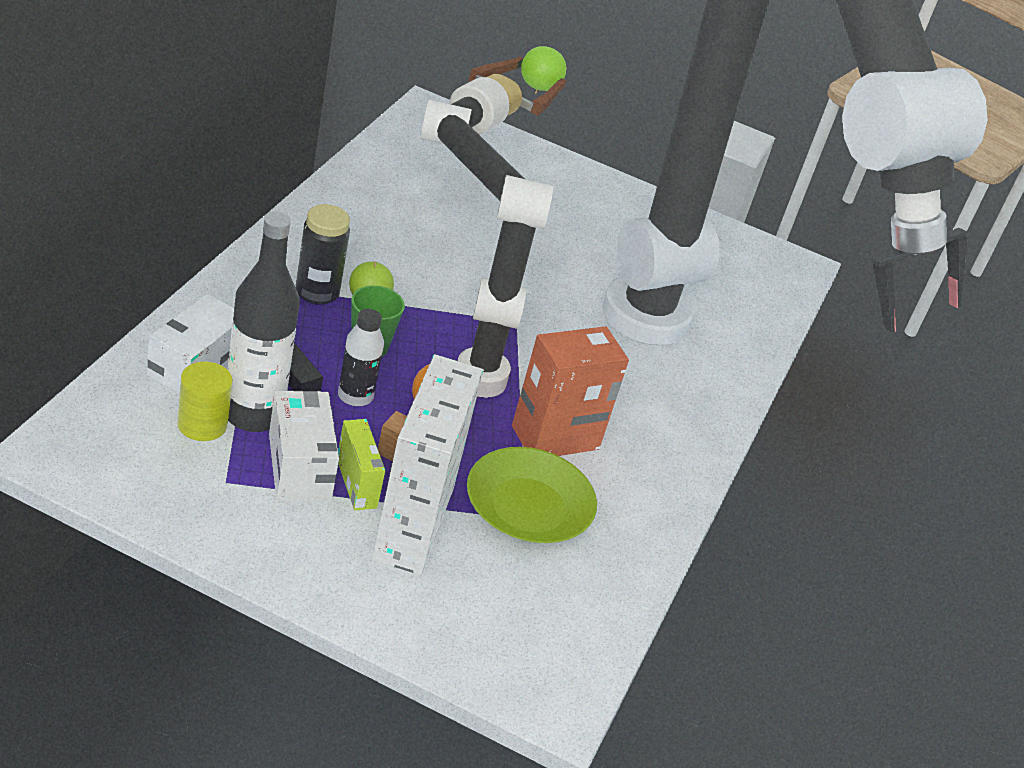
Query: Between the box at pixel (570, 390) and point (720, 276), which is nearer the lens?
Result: box at pixel (570, 390)
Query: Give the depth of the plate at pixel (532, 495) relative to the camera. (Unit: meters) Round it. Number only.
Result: 1.9
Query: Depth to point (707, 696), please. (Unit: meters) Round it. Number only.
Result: 2.6
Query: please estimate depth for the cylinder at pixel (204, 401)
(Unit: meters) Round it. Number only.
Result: 1.8
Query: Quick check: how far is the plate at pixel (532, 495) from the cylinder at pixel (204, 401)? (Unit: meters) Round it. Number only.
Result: 0.4
